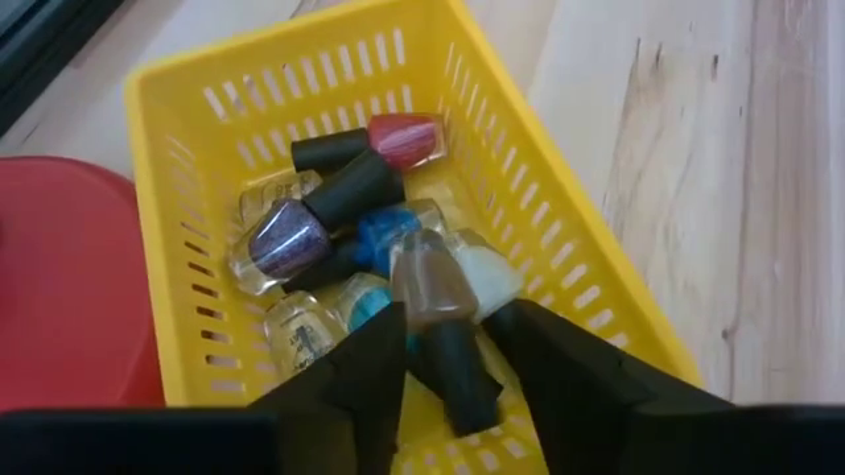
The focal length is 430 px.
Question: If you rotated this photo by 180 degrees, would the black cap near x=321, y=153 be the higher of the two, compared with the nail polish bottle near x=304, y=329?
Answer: no

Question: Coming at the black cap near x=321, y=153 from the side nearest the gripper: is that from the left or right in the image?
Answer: right

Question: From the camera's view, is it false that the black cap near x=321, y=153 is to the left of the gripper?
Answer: no

